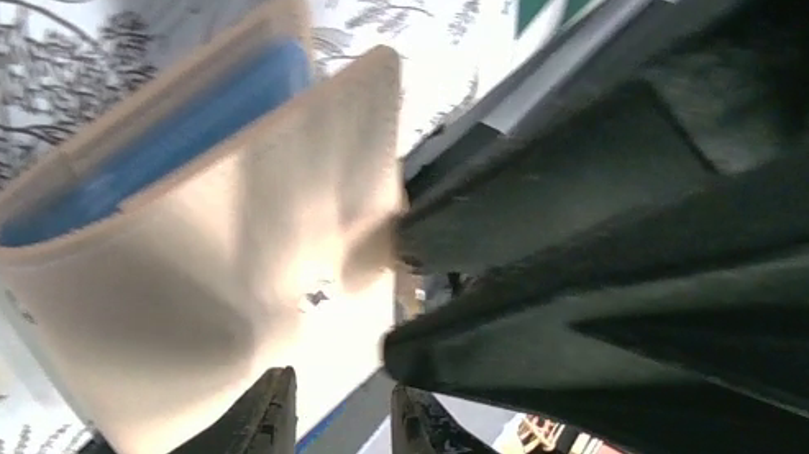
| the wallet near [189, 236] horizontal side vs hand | left |
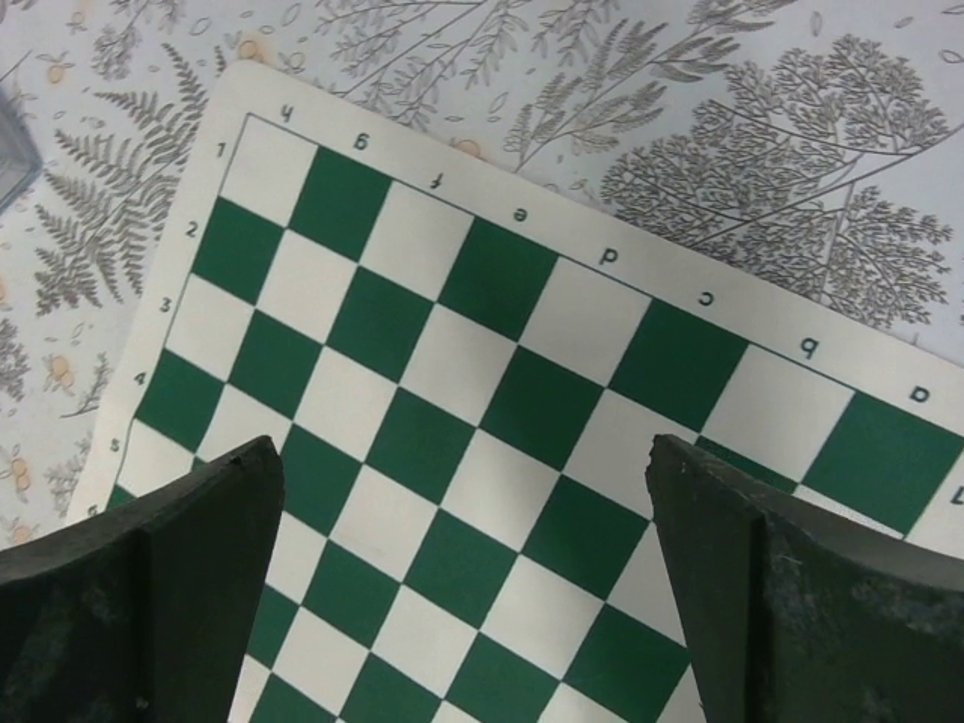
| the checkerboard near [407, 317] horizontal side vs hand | left |
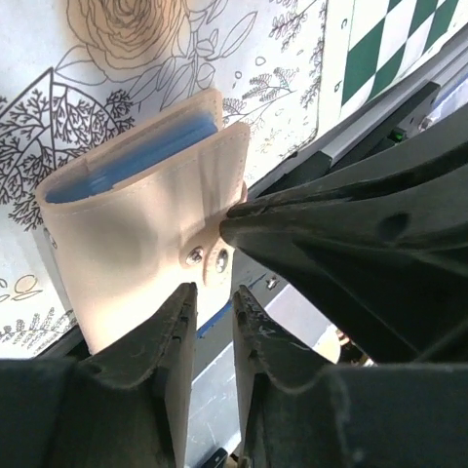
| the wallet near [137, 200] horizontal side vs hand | left |
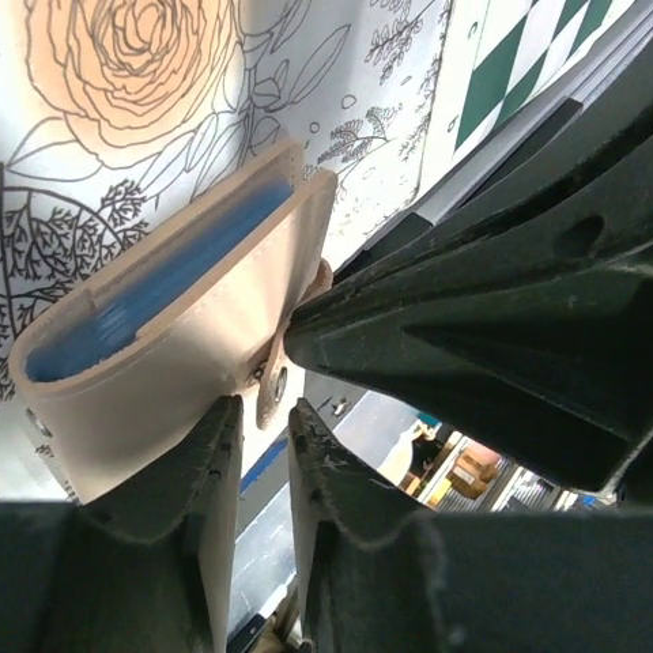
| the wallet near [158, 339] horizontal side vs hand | left |
